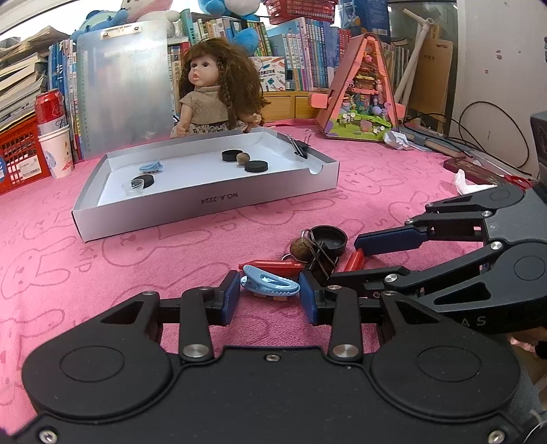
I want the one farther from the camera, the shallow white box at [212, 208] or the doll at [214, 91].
The doll.
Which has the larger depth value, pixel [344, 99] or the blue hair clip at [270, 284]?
Pixel [344, 99].
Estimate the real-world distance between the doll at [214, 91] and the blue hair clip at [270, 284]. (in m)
About 0.443m.
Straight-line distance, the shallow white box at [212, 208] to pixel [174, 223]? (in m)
About 0.041m.
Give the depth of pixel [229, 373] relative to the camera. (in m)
About 0.051m.
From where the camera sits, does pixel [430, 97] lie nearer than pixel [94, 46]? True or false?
False.
